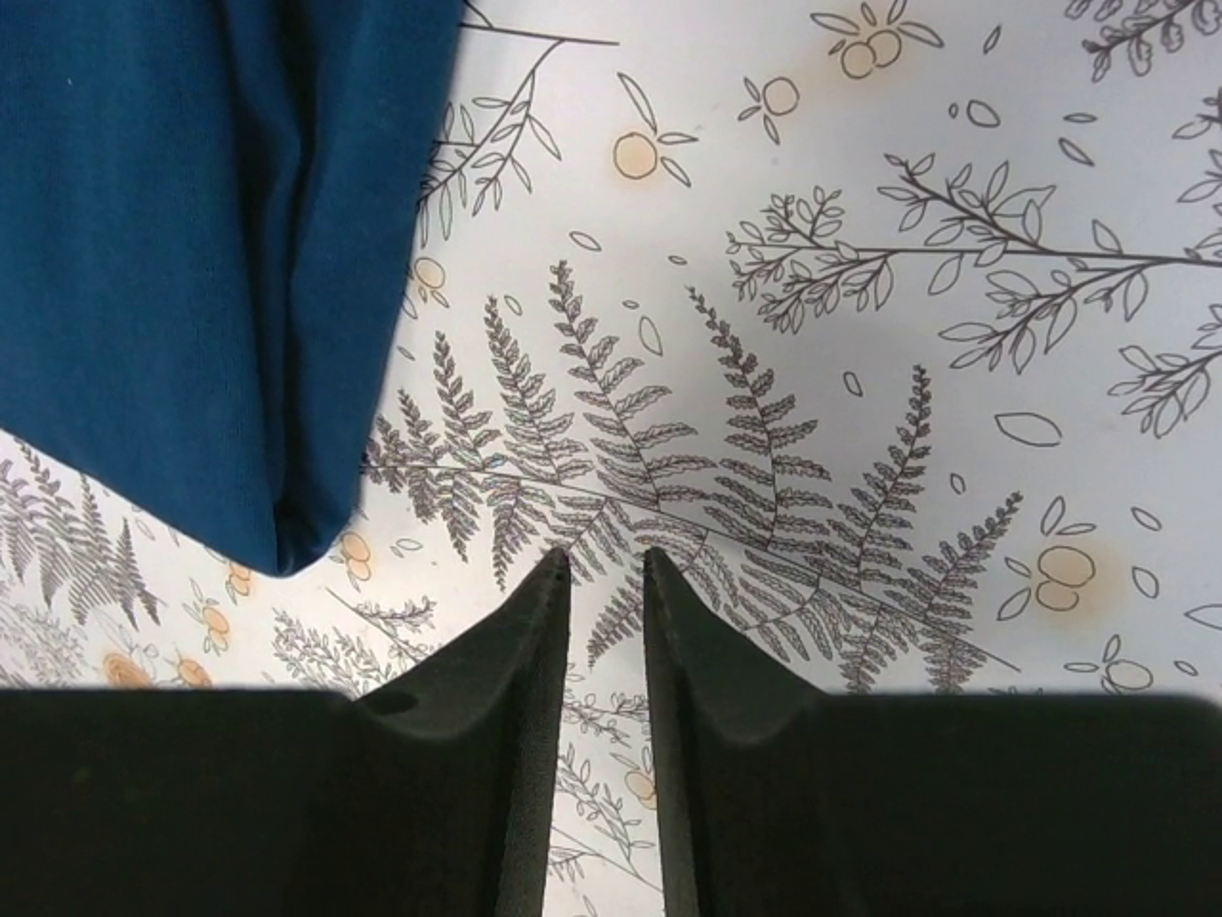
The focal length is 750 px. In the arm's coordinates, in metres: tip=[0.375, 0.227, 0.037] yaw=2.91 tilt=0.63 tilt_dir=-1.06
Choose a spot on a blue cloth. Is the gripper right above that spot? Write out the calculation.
Blue cloth: at (214, 161)
Going straight down, the gripper lands at: (649, 516)
Offset right in the image: about -0.080 m
Offset up in the image: about 0.074 m
Image right, in the arm's axes = (cos(yaw), sin(yaw)) = (cos(2.91), sin(2.91)) = (-0.973, 0.230)
Image up, in the arm's axes = (-sin(yaw), cos(yaw)) = (-0.230, -0.973)
Move = offset right * image right + offset up * image up = -0.080 * (-0.973, 0.230) + 0.074 * (-0.230, -0.973) = (0.061, -0.090) m
Target = tip + move = (0.375, 0.227) + (0.061, -0.090) = (0.436, 0.137) m
Length of the move = sqrt(0.061^2 + (-0.090)^2) = 0.109 m
Lined up (within 0.02 m)? 0.109 >= 0.02, so no
